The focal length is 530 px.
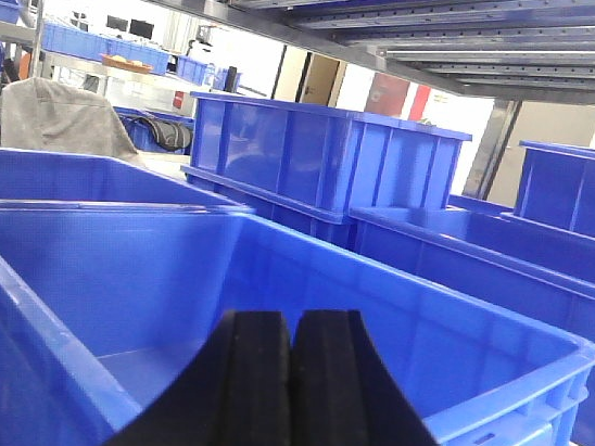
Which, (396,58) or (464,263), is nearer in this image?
(464,263)

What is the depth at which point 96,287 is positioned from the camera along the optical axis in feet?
1.81

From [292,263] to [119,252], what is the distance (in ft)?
0.61

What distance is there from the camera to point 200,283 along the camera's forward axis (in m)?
0.64

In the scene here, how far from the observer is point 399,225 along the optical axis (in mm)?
758

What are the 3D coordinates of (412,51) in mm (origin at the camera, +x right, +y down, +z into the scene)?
(256, -384, 1186)

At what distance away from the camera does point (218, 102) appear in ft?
3.12

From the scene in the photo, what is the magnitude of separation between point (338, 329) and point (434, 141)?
90.0 cm

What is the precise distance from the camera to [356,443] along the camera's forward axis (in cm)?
7.7

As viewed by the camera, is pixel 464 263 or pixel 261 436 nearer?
pixel 261 436

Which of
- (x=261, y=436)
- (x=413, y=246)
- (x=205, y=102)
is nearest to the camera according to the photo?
(x=261, y=436)

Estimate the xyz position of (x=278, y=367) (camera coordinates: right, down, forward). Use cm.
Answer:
(-0.3, 2.5, 9.5)

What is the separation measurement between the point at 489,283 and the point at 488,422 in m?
0.42

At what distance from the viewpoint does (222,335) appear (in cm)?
10.5

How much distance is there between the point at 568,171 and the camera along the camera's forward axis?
1.02 meters

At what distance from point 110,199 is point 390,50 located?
0.71 meters

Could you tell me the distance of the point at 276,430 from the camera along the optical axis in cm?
7.9

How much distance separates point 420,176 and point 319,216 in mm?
237

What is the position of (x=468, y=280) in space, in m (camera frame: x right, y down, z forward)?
(0.218, 0.073, 0.698)

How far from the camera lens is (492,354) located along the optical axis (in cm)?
44.5

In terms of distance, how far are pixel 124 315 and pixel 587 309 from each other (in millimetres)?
496

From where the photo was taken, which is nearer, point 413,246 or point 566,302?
point 566,302

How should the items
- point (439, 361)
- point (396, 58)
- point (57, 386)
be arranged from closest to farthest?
point (57, 386)
point (439, 361)
point (396, 58)
